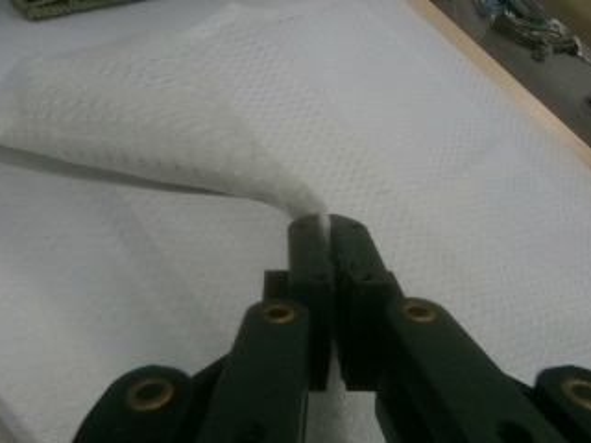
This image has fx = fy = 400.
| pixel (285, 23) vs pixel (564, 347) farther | pixel (285, 23) |
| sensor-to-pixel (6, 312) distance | 0.172 m |
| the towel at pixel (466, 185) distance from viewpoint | 0.295 m |
